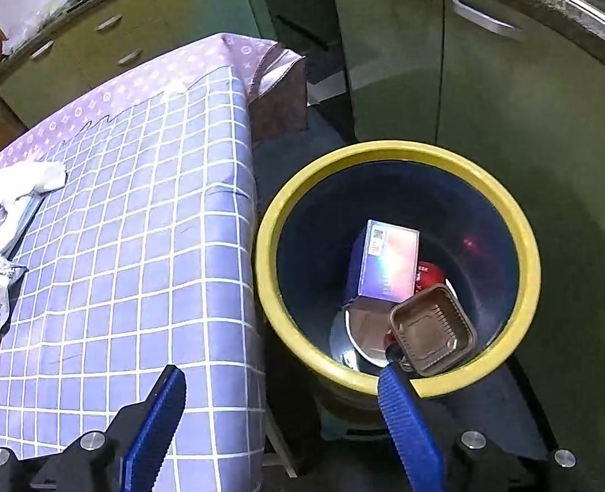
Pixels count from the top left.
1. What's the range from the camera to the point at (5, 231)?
27.4 centimeters
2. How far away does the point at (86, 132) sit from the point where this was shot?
36.9 centimeters
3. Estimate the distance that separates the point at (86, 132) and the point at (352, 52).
70.5 centimeters
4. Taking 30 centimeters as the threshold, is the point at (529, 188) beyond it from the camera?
Yep
